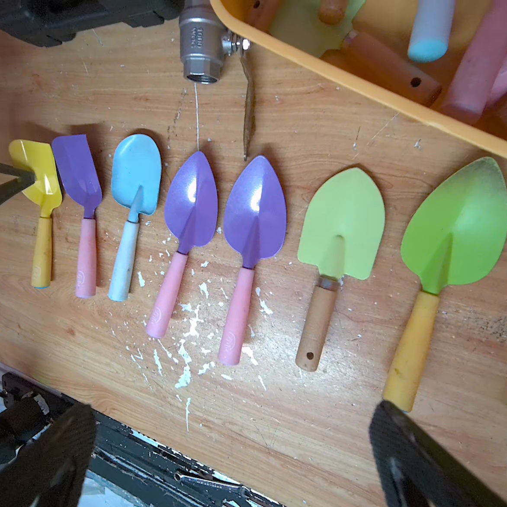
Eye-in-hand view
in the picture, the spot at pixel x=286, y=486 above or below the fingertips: Below
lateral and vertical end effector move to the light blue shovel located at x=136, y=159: Left: 12.2 cm; up: 2.4 cm
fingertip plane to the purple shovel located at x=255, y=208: 23.9 cm
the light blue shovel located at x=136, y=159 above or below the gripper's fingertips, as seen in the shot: Above
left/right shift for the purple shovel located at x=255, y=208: Right: 2.1 cm
